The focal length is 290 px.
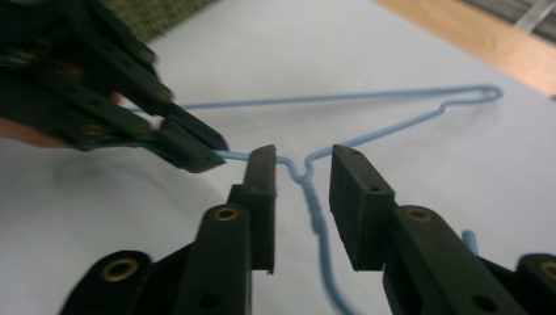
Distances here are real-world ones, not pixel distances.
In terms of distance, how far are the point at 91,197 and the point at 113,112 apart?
13.5cm

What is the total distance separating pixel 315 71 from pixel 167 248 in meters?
0.205

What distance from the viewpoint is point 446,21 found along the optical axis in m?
0.334

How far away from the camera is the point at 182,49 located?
300 millimetres

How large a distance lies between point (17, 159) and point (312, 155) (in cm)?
25.6

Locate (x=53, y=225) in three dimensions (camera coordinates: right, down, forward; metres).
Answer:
(-0.174, 0.052, 0.220)

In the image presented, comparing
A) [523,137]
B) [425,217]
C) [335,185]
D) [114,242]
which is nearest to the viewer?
[425,217]

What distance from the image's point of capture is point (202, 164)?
0.518 feet

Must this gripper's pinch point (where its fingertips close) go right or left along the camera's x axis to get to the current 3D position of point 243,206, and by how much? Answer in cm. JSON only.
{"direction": "left", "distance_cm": 1.7}

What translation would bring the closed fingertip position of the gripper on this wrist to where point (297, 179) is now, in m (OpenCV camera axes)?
(0.007, 0.009, 0.117)

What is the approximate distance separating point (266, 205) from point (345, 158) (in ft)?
0.108

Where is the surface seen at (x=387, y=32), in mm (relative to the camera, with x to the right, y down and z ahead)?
(117, -134, 300)

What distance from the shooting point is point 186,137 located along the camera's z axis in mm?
153

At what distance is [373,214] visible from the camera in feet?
0.244

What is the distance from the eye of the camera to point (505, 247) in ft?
0.653

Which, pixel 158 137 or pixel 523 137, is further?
pixel 523 137

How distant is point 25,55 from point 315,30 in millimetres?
258

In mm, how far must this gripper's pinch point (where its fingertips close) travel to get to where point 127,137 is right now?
88

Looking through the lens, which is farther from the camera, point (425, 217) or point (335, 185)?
point (335, 185)

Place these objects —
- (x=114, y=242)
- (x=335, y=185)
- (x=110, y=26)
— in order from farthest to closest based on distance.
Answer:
(x=114, y=242), (x=110, y=26), (x=335, y=185)

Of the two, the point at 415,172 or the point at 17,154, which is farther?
the point at 17,154

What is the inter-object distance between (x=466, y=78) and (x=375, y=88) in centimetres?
8.9

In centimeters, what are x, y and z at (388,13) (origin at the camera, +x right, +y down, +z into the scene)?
(12.4, -16.0, 31.4)

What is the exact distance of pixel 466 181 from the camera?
0.222 m

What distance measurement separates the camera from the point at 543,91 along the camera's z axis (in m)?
0.287

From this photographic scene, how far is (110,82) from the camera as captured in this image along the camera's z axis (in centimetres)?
14.6

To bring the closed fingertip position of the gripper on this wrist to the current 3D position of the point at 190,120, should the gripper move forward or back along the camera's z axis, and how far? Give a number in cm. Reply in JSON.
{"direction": "forward", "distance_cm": 4.6}
